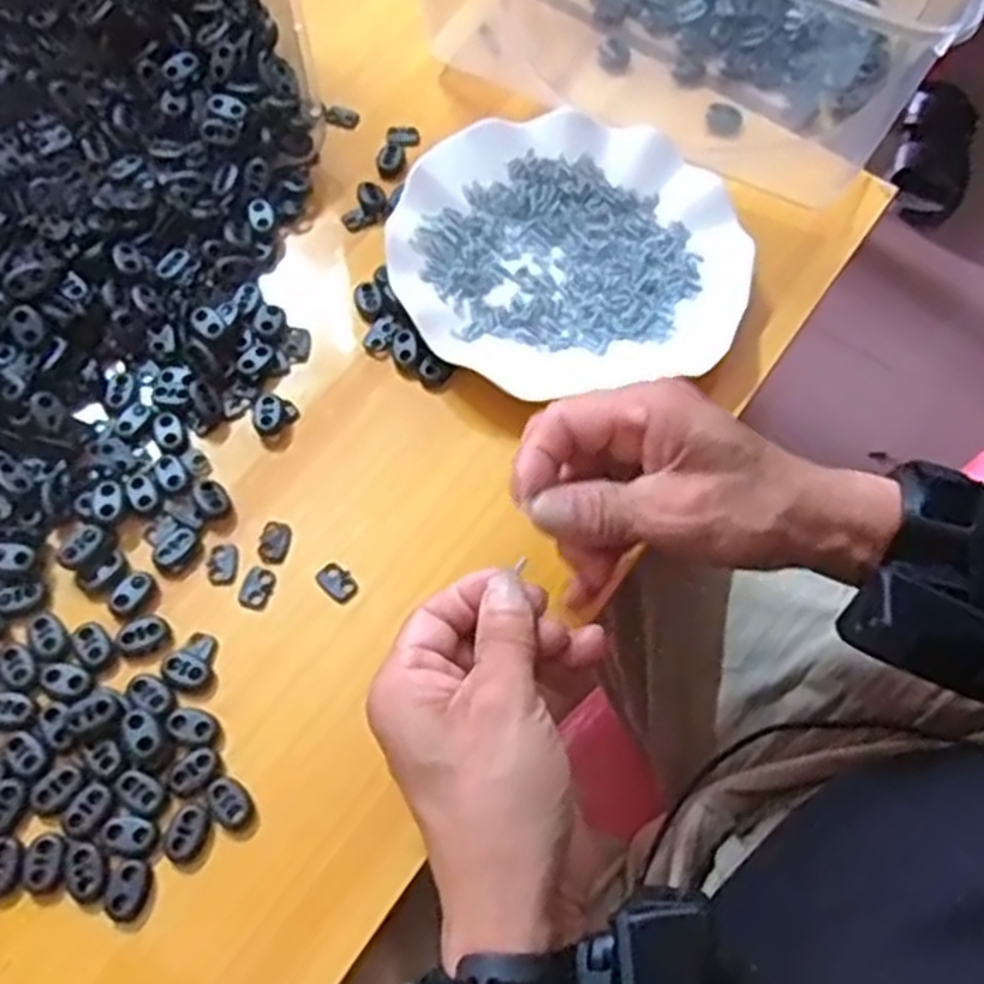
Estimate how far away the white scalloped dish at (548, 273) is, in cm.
50.8
